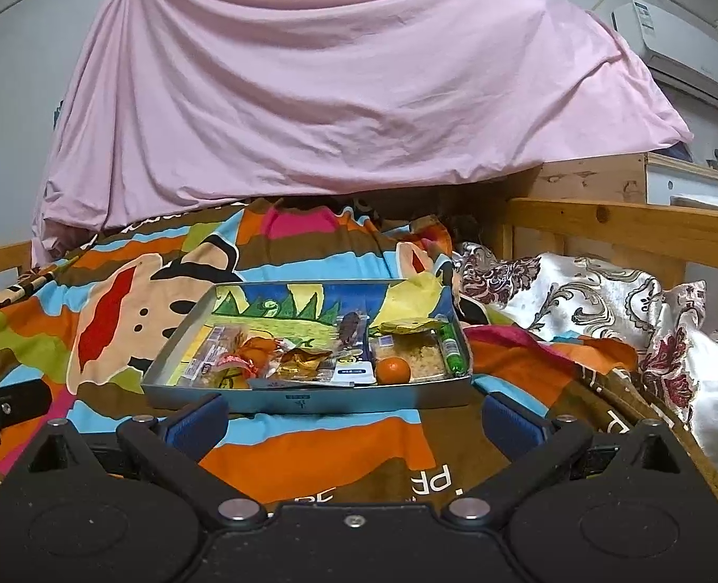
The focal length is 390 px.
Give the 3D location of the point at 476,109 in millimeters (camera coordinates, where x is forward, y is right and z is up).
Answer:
(671, 224, 349)

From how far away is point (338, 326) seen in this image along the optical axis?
0.53 m

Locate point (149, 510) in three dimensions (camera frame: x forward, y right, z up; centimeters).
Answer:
(4.9, -3.3, -3.5)

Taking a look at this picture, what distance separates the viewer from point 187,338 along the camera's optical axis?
49.4 centimetres

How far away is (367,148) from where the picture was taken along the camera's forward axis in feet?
2.38

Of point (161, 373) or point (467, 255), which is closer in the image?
point (161, 373)

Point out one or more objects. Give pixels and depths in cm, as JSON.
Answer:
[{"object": "cartoon blanket", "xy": [140, 307], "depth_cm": 54.7}, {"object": "small orange", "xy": [393, 371], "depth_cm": 36.1}]

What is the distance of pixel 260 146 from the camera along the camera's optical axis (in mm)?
771

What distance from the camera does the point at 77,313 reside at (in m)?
0.53

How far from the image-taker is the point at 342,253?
0.65 meters

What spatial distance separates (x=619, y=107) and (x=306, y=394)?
750 millimetres

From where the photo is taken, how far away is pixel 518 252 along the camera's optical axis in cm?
75.3

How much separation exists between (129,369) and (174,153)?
0.58 meters

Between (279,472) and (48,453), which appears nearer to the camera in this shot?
(48,453)

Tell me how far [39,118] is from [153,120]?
637 mm

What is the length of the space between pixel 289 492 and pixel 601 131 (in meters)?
0.76

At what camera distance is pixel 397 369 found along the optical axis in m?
0.36

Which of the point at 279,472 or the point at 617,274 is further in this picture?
the point at 617,274
